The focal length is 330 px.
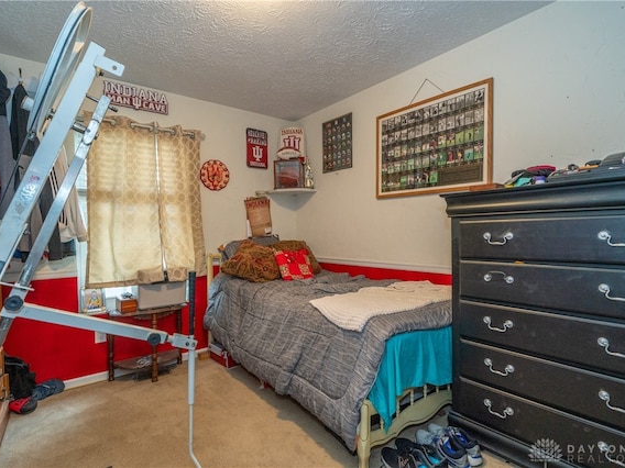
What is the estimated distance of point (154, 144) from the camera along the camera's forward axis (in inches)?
112

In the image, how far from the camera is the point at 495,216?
5.55 feet

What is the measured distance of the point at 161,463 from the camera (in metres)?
1.65

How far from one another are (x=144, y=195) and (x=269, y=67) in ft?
4.88

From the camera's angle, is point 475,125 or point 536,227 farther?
point 475,125

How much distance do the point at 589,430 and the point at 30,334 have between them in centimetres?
331

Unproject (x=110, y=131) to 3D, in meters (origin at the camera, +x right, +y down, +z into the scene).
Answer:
(-1.65, -0.84, 2.63)

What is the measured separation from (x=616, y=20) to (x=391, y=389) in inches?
86.6

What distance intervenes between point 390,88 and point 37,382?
358 centimetres

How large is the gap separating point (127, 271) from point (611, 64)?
343 cm

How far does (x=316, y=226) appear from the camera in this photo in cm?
363

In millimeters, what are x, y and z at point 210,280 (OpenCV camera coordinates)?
(-958, 439, 3065)

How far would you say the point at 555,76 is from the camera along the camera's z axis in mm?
1980

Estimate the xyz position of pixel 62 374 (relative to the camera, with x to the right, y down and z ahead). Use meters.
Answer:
(-1.92, 1.07, 2.45)

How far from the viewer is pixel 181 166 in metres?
2.96

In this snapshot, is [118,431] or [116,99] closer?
[118,431]

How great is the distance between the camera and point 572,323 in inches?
57.0

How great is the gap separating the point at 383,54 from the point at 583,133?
135 centimetres

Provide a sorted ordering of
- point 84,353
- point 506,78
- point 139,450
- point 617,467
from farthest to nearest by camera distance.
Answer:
point 84,353 > point 506,78 > point 139,450 > point 617,467

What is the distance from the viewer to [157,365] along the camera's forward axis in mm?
2649

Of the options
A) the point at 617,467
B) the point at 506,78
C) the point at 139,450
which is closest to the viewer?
the point at 617,467

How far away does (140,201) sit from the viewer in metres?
2.77

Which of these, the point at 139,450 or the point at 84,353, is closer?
the point at 139,450
